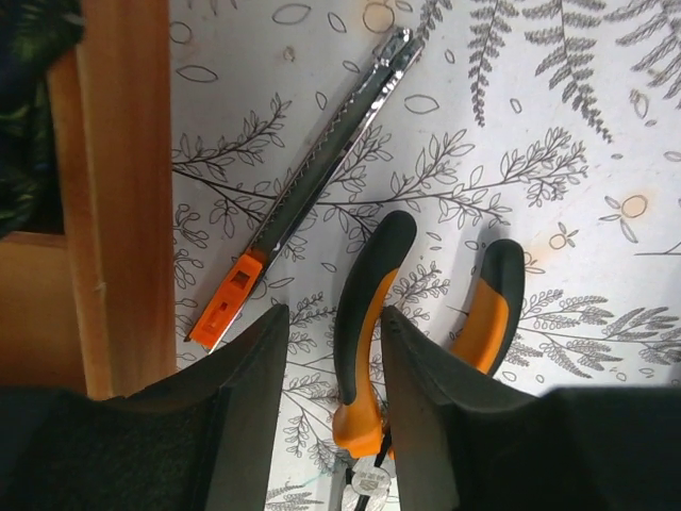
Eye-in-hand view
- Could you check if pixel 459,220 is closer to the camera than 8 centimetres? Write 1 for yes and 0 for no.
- 0
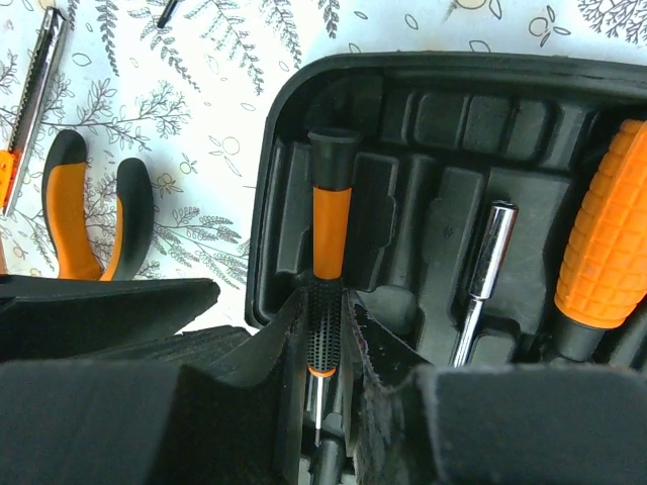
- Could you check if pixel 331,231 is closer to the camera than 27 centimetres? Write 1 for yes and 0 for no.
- 1
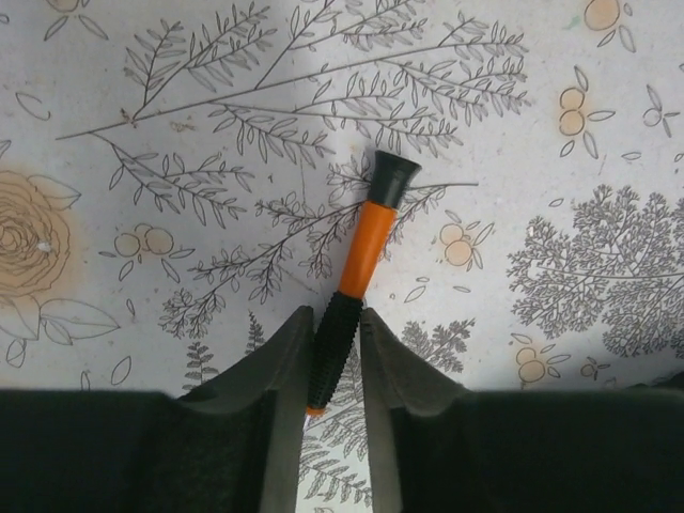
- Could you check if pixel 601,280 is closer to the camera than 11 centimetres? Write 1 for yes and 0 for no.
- 0
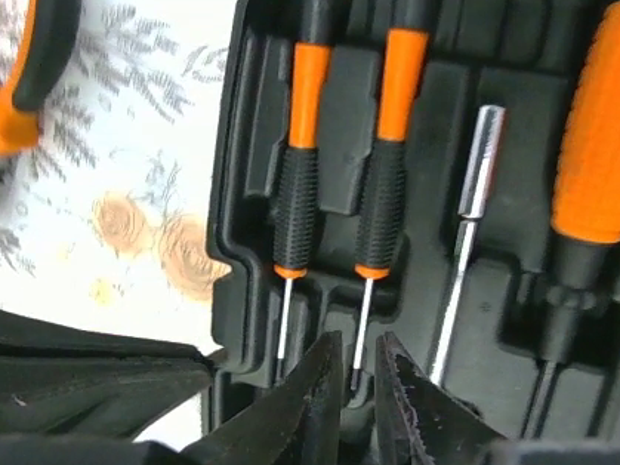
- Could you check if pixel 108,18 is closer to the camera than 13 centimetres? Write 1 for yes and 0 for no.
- 0
